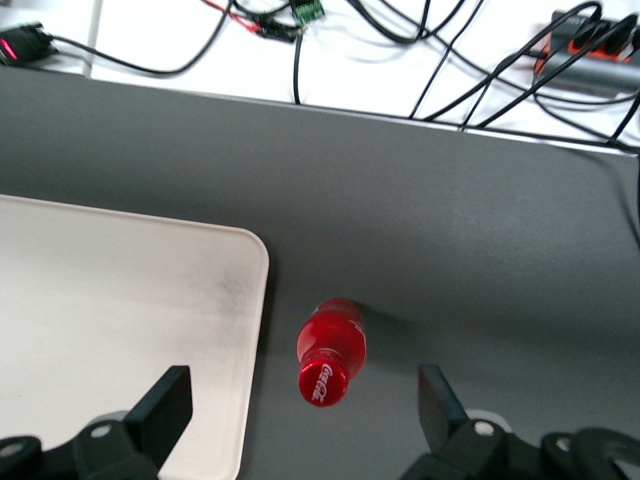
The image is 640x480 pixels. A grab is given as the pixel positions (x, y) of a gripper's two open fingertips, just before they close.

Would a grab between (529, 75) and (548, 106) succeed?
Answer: No

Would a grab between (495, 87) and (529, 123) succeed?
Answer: Yes

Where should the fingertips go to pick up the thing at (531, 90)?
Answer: [[505, 94], [520, 116]]

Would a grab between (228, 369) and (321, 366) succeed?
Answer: No

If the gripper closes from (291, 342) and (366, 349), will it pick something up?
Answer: Yes

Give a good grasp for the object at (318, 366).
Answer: [[280, 360], [374, 358]]

